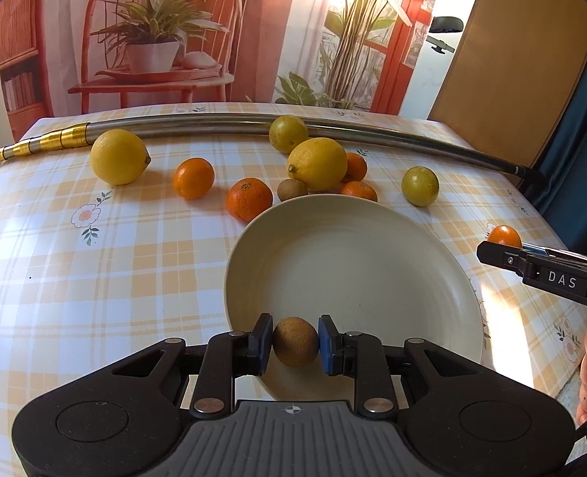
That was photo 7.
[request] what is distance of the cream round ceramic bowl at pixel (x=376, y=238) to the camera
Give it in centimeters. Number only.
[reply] 25
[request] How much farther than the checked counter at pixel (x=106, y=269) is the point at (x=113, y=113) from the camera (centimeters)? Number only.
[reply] 18
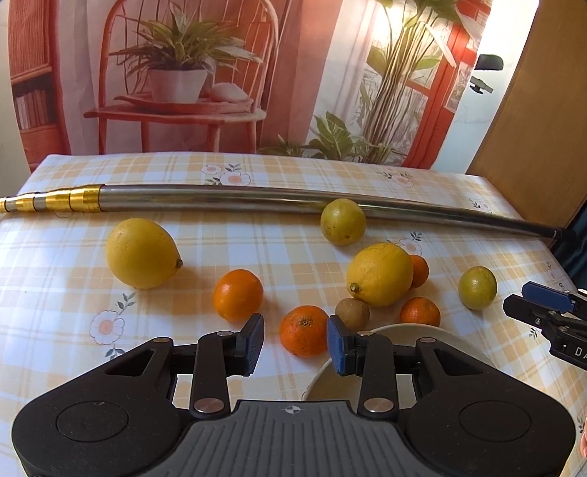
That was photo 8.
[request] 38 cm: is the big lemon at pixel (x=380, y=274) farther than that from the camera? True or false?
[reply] false
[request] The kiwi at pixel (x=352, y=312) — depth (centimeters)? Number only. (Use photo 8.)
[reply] 22
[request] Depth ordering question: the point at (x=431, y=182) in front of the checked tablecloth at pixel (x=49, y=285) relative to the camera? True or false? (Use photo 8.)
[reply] false
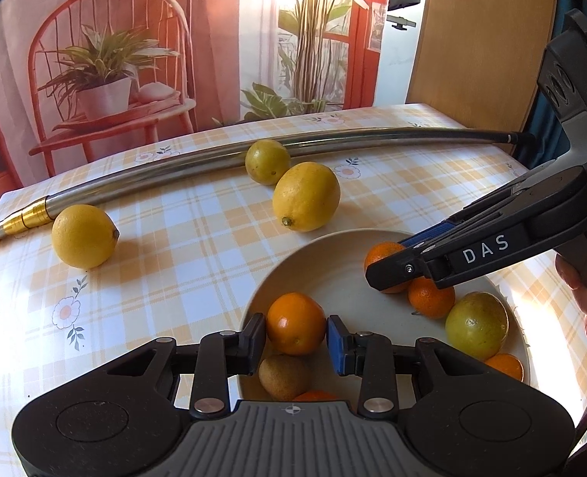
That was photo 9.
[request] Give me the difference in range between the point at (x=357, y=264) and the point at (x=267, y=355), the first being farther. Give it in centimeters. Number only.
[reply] 7
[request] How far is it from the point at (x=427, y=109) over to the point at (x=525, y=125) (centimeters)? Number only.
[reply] 27
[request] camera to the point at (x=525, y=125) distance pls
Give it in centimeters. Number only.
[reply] 50
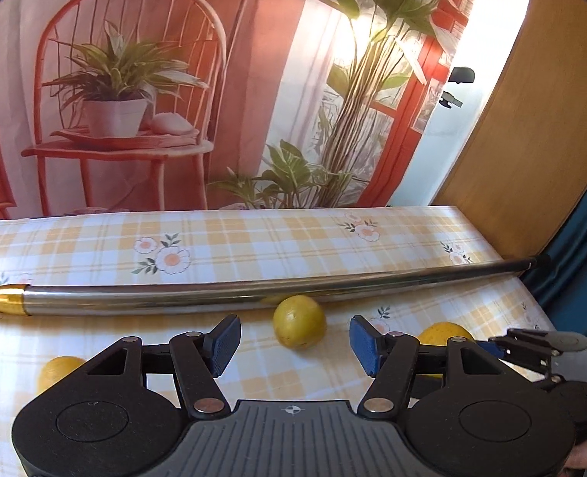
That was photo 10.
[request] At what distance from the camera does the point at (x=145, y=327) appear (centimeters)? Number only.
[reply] 22
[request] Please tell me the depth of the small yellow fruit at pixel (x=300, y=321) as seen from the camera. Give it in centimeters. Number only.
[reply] 23
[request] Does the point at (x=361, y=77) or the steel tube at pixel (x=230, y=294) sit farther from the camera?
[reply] point at (x=361, y=77)
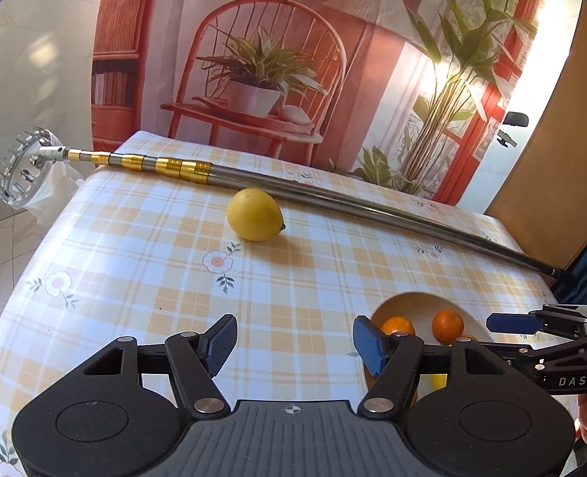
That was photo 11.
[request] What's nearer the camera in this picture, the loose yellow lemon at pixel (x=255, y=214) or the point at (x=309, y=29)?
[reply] loose yellow lemon at pixel (x=255, y=214)
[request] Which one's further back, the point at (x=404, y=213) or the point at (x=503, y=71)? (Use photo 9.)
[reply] point at (x=503, y=71)
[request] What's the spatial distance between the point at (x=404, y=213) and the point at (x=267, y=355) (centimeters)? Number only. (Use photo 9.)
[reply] 21
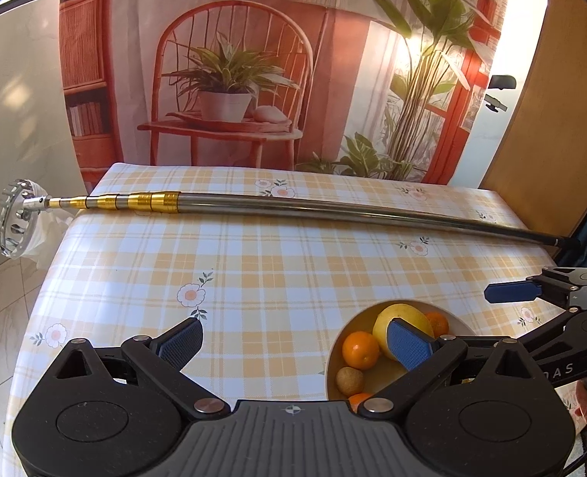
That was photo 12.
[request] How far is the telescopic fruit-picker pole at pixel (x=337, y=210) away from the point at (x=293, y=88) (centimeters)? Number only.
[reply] 44
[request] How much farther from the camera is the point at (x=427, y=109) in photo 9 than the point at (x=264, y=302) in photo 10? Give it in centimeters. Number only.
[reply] 32
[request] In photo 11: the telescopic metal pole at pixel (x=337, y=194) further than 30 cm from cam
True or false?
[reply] true
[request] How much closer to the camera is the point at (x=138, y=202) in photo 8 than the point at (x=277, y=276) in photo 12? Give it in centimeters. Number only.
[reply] 6
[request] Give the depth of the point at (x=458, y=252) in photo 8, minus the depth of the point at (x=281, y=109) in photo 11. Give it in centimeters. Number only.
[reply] -38
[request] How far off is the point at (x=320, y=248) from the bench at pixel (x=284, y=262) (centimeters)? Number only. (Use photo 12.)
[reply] 6
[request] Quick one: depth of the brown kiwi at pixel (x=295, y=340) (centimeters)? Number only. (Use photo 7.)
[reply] 13
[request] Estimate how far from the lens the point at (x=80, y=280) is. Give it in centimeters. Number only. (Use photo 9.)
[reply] 20
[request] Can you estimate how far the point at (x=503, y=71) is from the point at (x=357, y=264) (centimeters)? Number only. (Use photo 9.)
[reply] 65
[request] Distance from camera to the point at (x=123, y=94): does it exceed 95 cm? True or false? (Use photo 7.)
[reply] false
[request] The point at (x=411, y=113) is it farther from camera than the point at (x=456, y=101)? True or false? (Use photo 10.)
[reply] false
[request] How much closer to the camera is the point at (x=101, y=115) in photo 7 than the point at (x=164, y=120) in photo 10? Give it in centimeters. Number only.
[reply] 15
